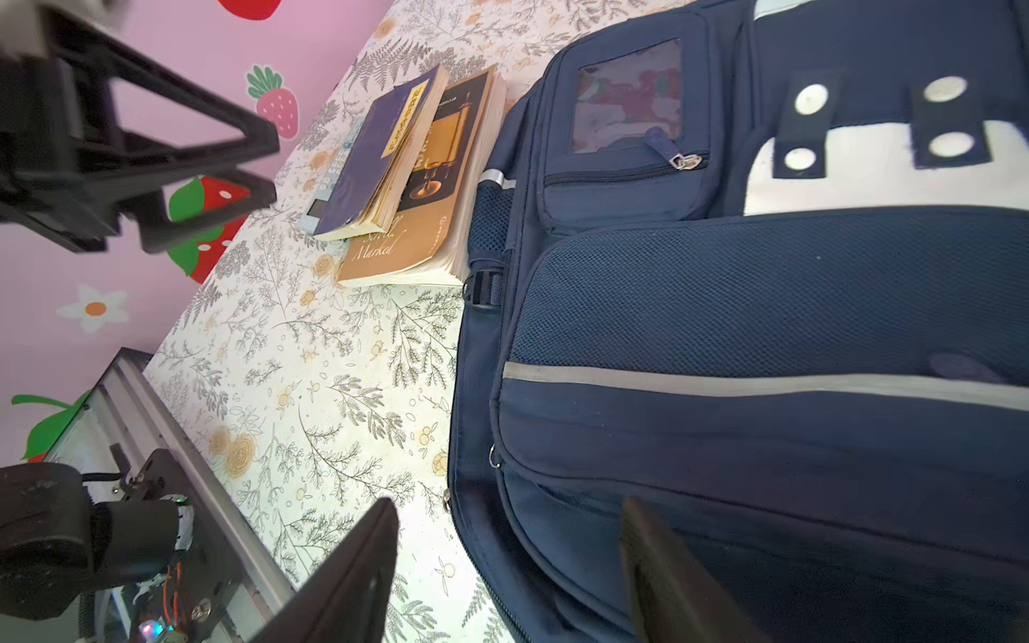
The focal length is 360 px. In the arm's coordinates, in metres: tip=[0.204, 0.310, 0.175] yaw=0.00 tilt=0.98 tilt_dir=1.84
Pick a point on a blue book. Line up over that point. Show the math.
Blue book: at (367, 156)
Where the gripper would land: (568, 511)
Offset right in the picture ≈ -0.183 m
Offset up in the picture ≈ 0.298 m
Picture right, in the arm's axes = (cos(yaw), sin(yaw)) = (cos(0.00), sin(0.00)) = (1.000, 0.000)
Picture up, in the arm's axes = (-sin(yaw), cos(yaw)) = (0.000, 1.000)
Move = offset right × picture right + offset up × picture up = -0.183 × (1.000, 0.000) + 0.298 × (0.000, 1.000) = (-0.183, 0.298) m
New position = tip + move = (0.204, 0.310) + (-0.183, 0.298) = (0.021, 0.608) m
Distance to move = √((-0.183)² + 0.298²) = 0.350 m
Lined up before moving (within 0.02 m)? 0.350 ≥ 0.02, so no
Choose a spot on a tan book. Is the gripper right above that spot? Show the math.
Tan book: at (424, 233)
Where the gripper would land: (568, 511)
Offset right in the picture ≈ -0.113 m
Offset up in the picture ≈ 0.195 m
Picture right, in the arm's axes = (cos(yaw), sin(yaw)) = (cos(0.00), sin(0.00)) = (1.000, 0.000)
Picture up, in the arm's axes = (-sin(yaw), cos(yaw)) = (0.000, 1.000)
Move = offset right × picture right + offset up × picture up = -0.113 × (1.000, 0.000) + 0.195 × (0.000, 1.000) = (-0.113, 0.195) m
New position = tip + move = (0.204, 0.310) + (-0.113, 0.195) = (0.091, 0.505) m
Distance to move = √((-0.113)² + 0.195²) = 0.225 m
Lined up (within 0.02 m)? 0.225 ≥ 0.02, so no
